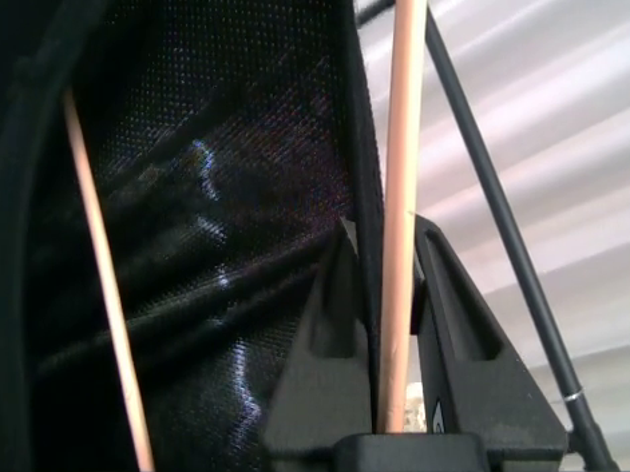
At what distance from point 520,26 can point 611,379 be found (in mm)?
906

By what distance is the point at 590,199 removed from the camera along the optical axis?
38.24 inches

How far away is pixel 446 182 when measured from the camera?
117.9 centimetres

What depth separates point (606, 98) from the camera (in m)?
0.966

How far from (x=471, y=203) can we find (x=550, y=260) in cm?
24.2

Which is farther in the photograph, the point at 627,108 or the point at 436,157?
the point at 436,157

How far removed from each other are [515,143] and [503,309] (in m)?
0.427

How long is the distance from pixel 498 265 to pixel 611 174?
1.096 ft

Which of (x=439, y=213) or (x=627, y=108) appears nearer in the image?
(x=627, y=108)

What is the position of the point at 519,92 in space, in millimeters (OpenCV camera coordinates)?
(533, -373, 1087)

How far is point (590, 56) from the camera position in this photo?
39.13 inches

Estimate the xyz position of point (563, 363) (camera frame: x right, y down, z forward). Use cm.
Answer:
(29.7, 15.2, 49.2)

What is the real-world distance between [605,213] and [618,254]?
10.0 cm

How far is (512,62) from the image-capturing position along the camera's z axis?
43.41 inches

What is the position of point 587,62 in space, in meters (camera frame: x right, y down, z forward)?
(0.662, -0.423, 0.996)

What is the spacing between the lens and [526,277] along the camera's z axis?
0.529 meters

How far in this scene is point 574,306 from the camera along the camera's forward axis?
3.204ft

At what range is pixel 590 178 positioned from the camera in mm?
973

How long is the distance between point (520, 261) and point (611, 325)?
0.600m

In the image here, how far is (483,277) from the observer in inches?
42.88
